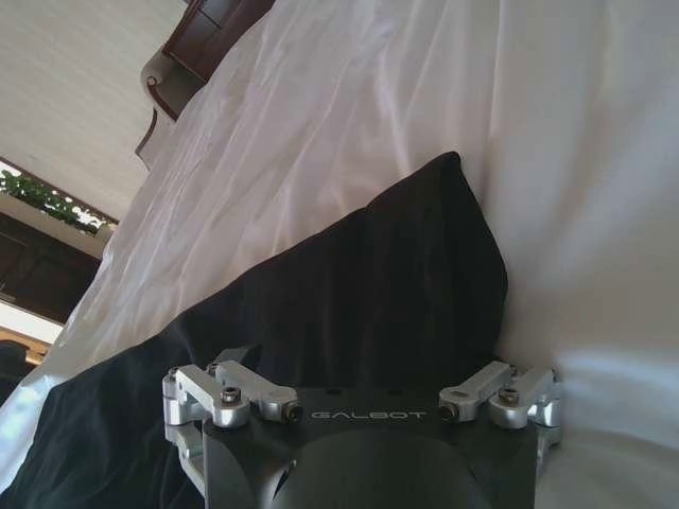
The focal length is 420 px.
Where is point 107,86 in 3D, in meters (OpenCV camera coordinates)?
(-1.905, -1.443, 3.455)

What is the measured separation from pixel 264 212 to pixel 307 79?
8.02 inches

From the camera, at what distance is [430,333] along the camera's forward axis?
17.7 centimetres

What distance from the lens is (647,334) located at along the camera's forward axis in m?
0.12

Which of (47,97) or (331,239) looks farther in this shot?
(47,97)

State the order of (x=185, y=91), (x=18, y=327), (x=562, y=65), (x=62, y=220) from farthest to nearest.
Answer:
(x=62, y=220), (x=18, y=327), (x=185, y=91), (x=562, y=65)

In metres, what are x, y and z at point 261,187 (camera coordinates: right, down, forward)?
(-0.073, -0.071, 0.417)

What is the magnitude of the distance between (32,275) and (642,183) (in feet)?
17.54

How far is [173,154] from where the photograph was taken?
1.17 m

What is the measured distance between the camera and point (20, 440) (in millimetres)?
529

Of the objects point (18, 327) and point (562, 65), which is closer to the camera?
point (562, 65)

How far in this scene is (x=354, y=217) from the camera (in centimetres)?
25.7

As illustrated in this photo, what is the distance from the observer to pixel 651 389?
0.11m

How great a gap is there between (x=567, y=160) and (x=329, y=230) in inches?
5.74

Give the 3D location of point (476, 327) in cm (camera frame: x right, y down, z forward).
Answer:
(5.7, 2.8, 16.5)

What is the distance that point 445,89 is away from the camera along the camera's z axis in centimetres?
24.2

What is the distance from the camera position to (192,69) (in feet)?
9.55

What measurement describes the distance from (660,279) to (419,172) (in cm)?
12.8

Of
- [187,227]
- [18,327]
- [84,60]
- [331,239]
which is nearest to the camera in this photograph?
[331,239]

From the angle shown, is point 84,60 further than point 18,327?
No

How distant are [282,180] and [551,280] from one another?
0.28 metres

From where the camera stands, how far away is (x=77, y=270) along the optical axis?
15.397 ft
